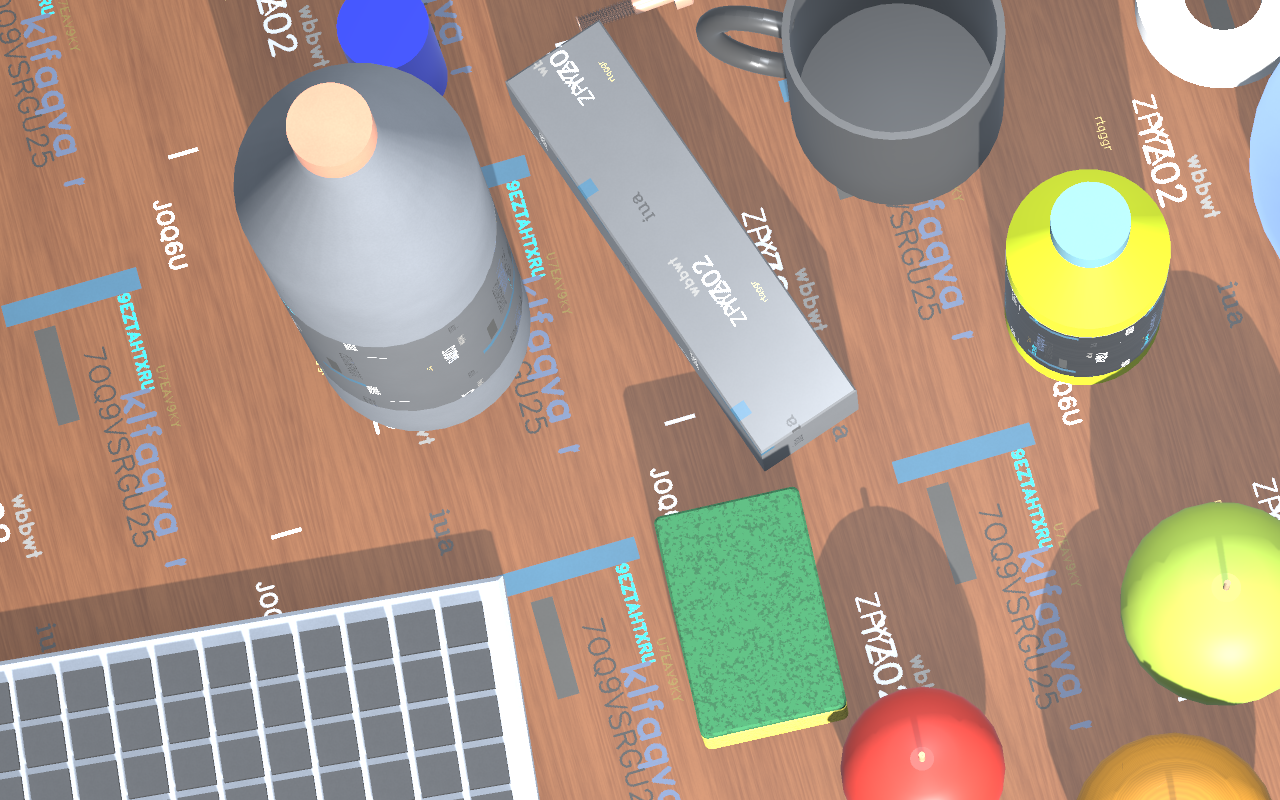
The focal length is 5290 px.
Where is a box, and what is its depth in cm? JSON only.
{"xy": [682, 245], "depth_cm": 208.6}
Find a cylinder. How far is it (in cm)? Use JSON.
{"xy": [392, 38], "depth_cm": 207.0}
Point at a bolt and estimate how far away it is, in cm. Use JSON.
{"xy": [625, 10], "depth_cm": 213.5}
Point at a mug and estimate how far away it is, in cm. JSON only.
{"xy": [880, 86], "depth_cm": 212.9}
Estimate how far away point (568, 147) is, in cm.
209.7
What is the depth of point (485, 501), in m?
2.11
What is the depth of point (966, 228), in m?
2.12
